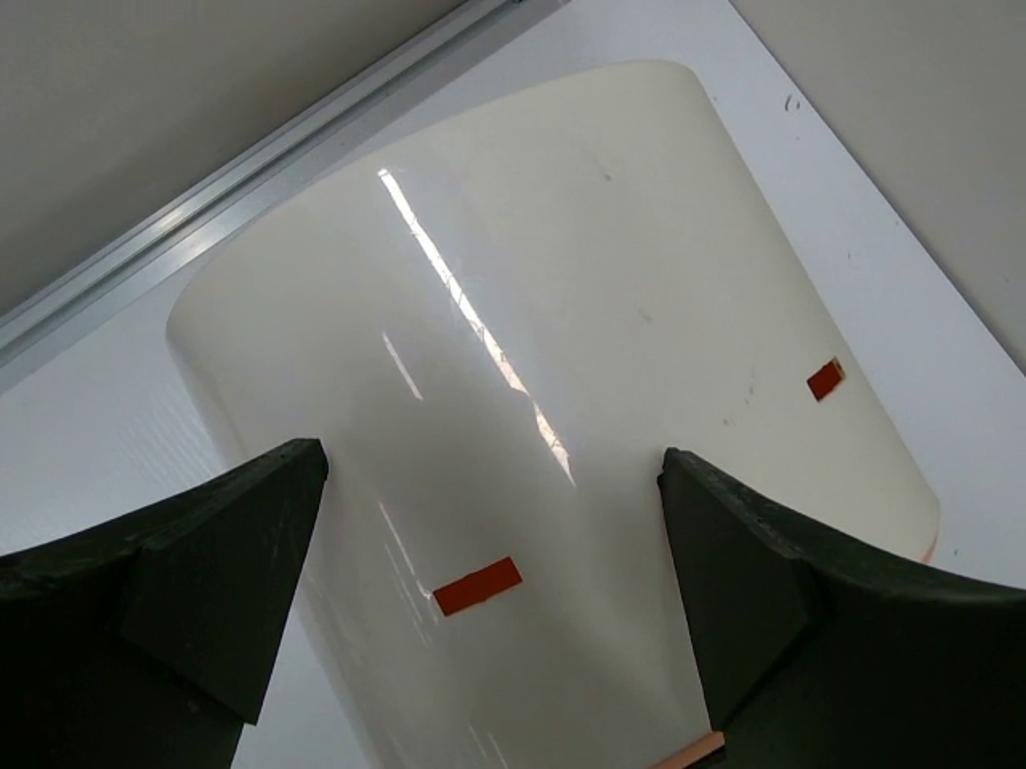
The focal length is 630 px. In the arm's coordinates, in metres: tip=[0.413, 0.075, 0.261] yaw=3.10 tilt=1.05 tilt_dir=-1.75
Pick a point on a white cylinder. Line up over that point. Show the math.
White cylinder: pixel (561, 401)
Going straight down, the gripper lands at: (487, 460)
Offset right in the image ≈ 0.013 m
Offset up in the image ≈ 0.014 m
Image right, in the arm's axes = (cos(yaw), sin(yaw)) = (cos(3.10), sin(3.10)) = (-0.999, 0.042)
Image up, in the arm's axes = (-sin(yaw), cos(yaw)) = (-0.042, -0.999)
Move = offset right × image right + offset up × image up = 0.013 × (-0.999, 0.042) + 0.014 × (-0.042, -0.999) = (-0.014, -0.013) m
New position = tip + move = (0.413, 0.075) + (-0.014, -0.013) = (0.399, 0.062) m
Length of the move = √((-0.014)² + (-0.013)²) = 0.019 m
Lined up already (within 0.02 m)? 0.019 < 0.02, so yes
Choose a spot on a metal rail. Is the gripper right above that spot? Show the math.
Metal rail: pixel (241, 209)
Going straight down, the gripper lands at: (487, 460)
Offset right in the image ≈ -0.114 m
Offset up in the image ≈ 0.168 m
Image right, in the arm's axes = (cos(yaw), sin(yaw)) = (cos(3.10), sin(3.10)) = (-0.999, 0.042)
Image up, in the arm's axes = (-sin(yaw), cos(yaw)) = (-0.042, -0.999)
Move = offset right × image right + offset up × image up = -0.114 × (-0.999, 0.042) + 0.168 × (-0.042, -0.999) = (0.107, -0.173) m
New position = tip + move = (0.413, 0.075) + (0.107, -0.173) = (0.520, -0.098) m
Length of the move = √(0.107² + (-0.173)²) = 0.203 m
Lined up (within 0.02 m)? 0.203 ≥ 0.02, so no
